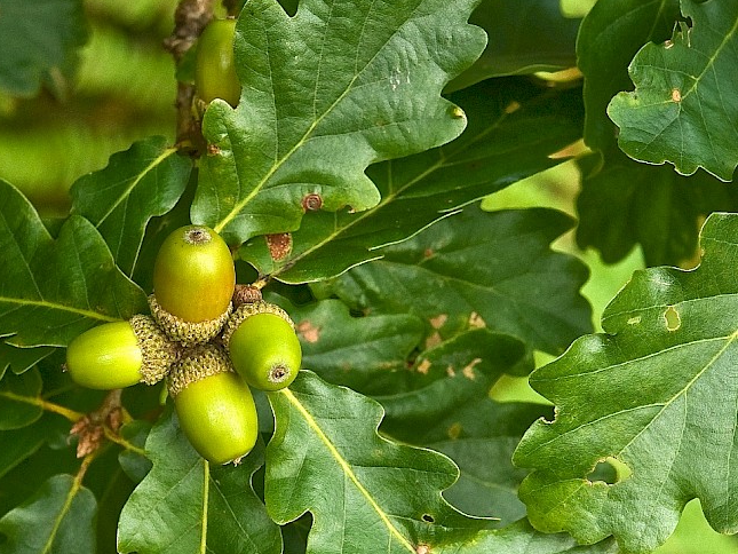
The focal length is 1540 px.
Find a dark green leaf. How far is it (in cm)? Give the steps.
Pixel: (435, 180)
Opposite edges: (266, 274), (579, 93)
Size in pixels = √((579 − 266)² + (274 − 93)²) = 362 px
Actual size ≈ 7.4 cm
Distance from the camera = focal length × actual size / size in pixels = 1540 × 7.4 / 362 = 31.5 cm
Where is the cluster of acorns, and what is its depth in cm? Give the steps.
Pixel: (196, 346)
Opposite edges: (150, 295), (258, 430)
Size in pixels = √((258 − 150)² + (430 − 295)²) = 173 px
Actual size ≈ 3.2 cm
Distance from the camera = focal length × actual size / size in pixels = 1540 × 3.2 / 173 = 28.5 cm
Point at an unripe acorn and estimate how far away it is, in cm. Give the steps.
Pixel: (214, 405)
Opposite edges: (191, 350), (237, 461)
Size in pixels = √((237 − 191)² + (461 − 350)²) = 120 px
Actual size ≈ 2.2 cm
Distance from the camera = focal length × actual size / size in pixels = 1540 × 2.2 / 120 = 28.2 cm
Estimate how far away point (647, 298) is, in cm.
28.2
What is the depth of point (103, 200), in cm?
31.1
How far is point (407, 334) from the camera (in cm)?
32.4
